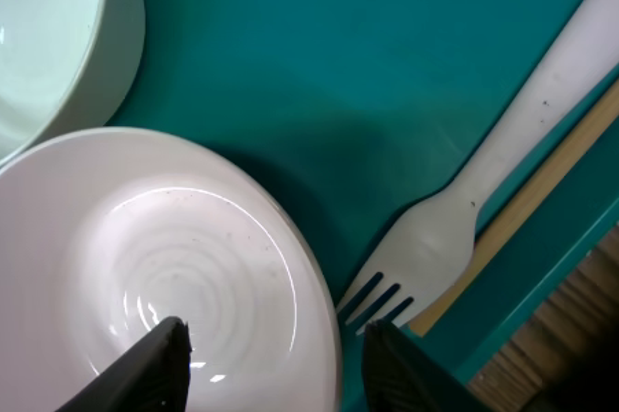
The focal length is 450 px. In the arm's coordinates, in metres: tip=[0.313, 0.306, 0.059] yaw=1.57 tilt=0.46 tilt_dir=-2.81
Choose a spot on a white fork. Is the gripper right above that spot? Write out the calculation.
White fork: pixel (420, 257)
Spot straight below the gripper: (303, 282)
Error right in the image ≈ 0.037 m
Error up in the image ≈ 0.011 m
Image right, in the arm's axes = (cos(yaw), sin(yaw)) = (cos(1.57), sin(1.57)) = (0.001, 1.000)
Image up, in the arm's axes = (-sin(yaw), cos(yaw)) = (-1.000, 0.001)
Move = error right · image right + error up · image up = 0.037 · (0.001, 1.000) + 0.011 · (-1.000, 0.001) = (-0.011, 0.037) m
Goal = tip + move = (0.313, 0.306) + (-0.011, 0.037) = (0.302, 0.343) m
Length of the move = √((-0.011)² + 0.037²) = 0.039 m
Lined up (within 0.02 m)? 0.039 ≥ 0.02, so no
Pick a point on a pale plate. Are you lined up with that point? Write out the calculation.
Pale plate: pixel (121, 234)
Spot straight below the gripper: (303, 282)
Error right in the image ≈ -0.067 m
Error up in the image ≈ 0.015 m
Image right, in the arm's axes = (cos(yaw), sin(yaw)) = (cos(1.57), sin(1.57)) = (0.001, 1.000)
Image up, in the arm's axes = (-sin(yaw), cos(yaw)) = (-1.000, 0.001)
Move = error right · image right + error up · image up = -0.067 · (0.001, 1.000) + 0.015 · (-1.000, 0.001) = (-0.015, -0.067) m
Goal = tip + move = (0.313, 0.306) + (-0.015, -0.067) = (0.298, 0.239) m
Length of the move = √((-0.015)² + (-0.067)²) = 0.069 m
Lined up (within 0.02 m)? 0.069 ≥ 0.02, so no
